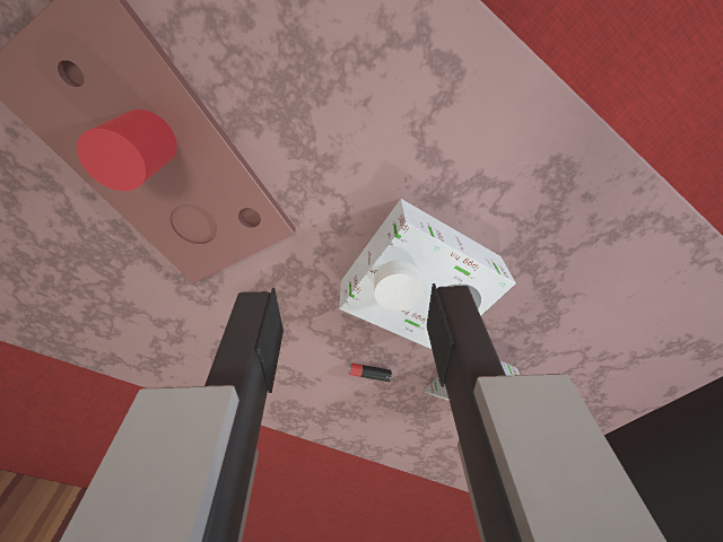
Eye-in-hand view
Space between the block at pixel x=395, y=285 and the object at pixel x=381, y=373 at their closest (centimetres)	8.5
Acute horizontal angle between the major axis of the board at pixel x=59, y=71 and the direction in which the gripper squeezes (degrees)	62
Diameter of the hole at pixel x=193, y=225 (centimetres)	3.8
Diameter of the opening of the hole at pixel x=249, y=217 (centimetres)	1.9
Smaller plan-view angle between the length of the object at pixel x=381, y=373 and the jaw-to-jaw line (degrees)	17
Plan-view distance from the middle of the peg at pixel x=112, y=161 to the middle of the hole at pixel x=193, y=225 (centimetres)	7.3
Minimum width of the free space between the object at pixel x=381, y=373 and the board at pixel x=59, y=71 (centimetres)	18.0
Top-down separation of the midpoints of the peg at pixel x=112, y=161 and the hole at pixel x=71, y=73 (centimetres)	5.5
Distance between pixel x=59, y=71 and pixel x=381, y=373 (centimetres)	38.5
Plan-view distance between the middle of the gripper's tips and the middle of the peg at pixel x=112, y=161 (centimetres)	15.2
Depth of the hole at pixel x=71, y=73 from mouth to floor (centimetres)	0.7
